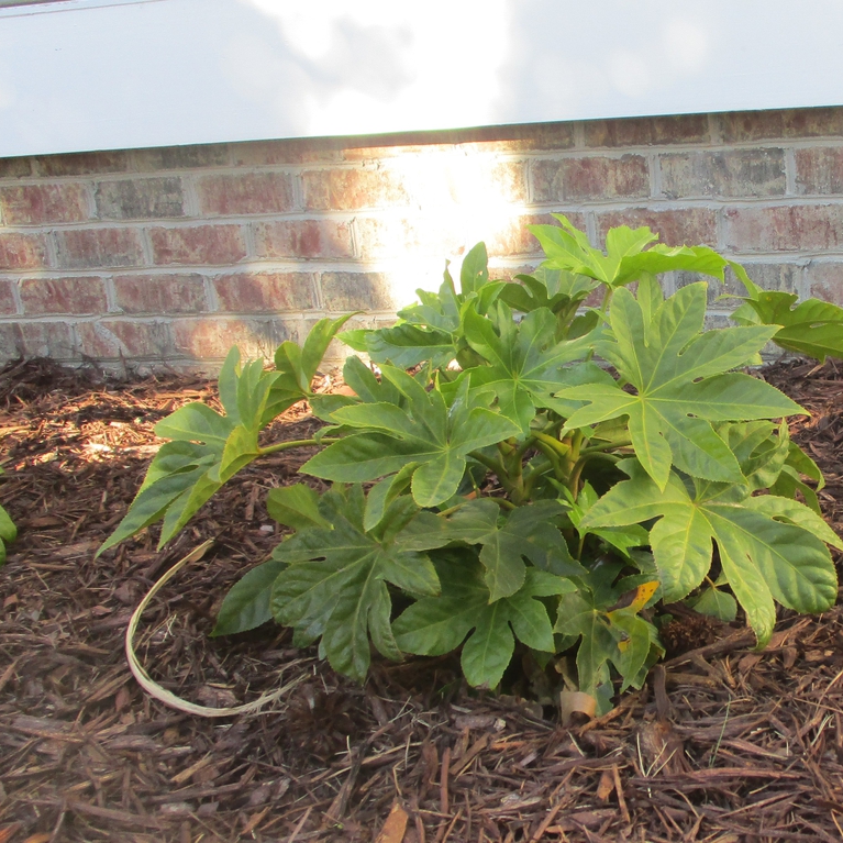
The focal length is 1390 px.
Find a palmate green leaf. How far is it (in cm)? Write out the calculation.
Pixel: (738, 543)
Opposite edges: (606, 496), (834, 588)
Apparent size = √((834 - 606)² + (588 - 496)²) = 246 px
Physical size ≈ 27.4 cm
Distance = focal length · physical size / apparent size = 1390 · 27.4 / 246 = 154.8 cm
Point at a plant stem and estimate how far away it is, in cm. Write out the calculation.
Pixel: (292, 445)
Opposite edges: (257, 453), (337, 439)
Apparent size = √((337 - 257)² + (453 - 439)²) = 81 px
Physical size ≈ 9.4 cm
Distance = focal length · physical size / apparent size = 1390 · 9.4 / 81 = 161.3 cm
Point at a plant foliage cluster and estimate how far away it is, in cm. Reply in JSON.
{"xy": [530, 470], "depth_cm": 173.0}
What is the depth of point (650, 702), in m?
1.665
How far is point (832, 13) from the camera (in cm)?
238.2
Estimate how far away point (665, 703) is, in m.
1.643
